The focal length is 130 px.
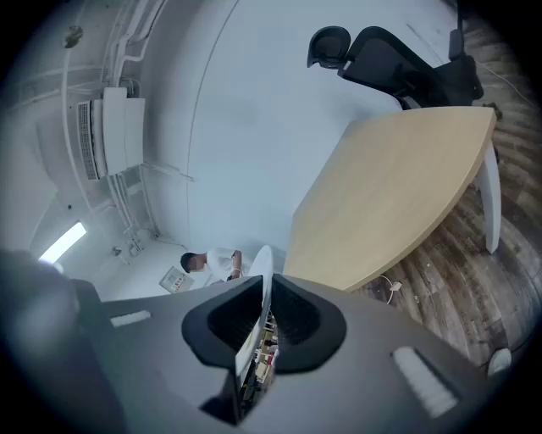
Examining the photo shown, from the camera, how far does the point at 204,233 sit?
191.5cm

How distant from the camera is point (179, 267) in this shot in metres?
2.082

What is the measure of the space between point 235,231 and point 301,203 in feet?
3.187

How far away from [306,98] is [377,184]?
914 mm

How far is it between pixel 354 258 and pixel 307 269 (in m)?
0.257

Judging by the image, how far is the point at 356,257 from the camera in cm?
31.6

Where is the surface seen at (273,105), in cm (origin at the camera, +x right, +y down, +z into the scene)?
(2.6, -88.0, 86.3)

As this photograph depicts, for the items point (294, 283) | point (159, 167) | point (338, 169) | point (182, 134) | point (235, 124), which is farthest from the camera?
point (159, 167)

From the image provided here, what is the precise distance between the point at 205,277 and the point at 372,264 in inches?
103.62

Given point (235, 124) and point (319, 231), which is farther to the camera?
point (235, 124)

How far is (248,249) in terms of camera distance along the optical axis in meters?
1.848

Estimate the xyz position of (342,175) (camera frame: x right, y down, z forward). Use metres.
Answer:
(0.386, -0.202, 0.616)

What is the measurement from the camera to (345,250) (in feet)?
1.220

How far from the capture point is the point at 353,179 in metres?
0.502

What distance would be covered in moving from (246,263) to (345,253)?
1955 millimetres

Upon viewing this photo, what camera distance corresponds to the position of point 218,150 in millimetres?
1168

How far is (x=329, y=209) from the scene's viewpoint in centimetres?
61.6

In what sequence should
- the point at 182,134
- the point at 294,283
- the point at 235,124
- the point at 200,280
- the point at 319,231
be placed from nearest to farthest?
the point at 294,283 → the point at 319,231 → the point at 235,124 → the point at 182,134 → the point at 200,280

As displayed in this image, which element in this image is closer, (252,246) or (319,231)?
(319,231)

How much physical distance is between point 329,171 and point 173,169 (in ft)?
5.973

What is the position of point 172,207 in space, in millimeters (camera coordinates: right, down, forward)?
(-1587, -107, 1800)

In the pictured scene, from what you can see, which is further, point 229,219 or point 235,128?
point 229,219

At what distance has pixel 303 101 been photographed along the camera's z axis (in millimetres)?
796
